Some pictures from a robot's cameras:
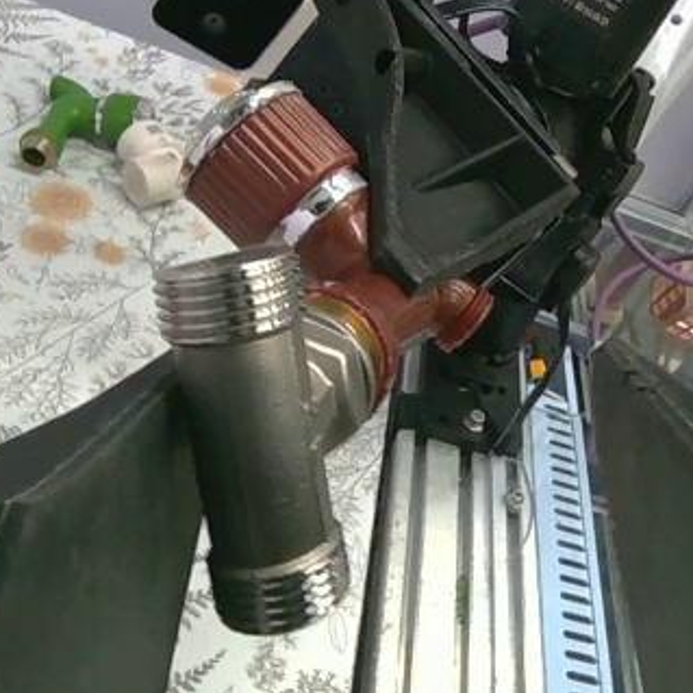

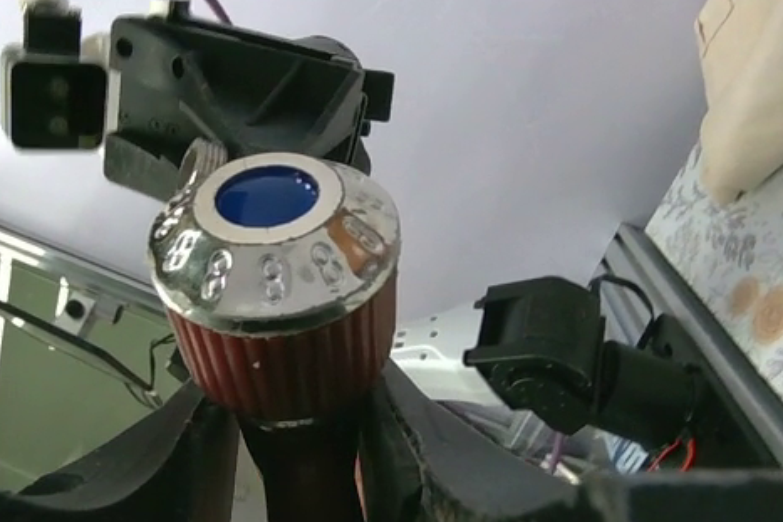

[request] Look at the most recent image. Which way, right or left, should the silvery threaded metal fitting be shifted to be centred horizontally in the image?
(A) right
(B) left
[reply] A
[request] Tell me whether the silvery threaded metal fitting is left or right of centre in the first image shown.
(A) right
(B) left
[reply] B
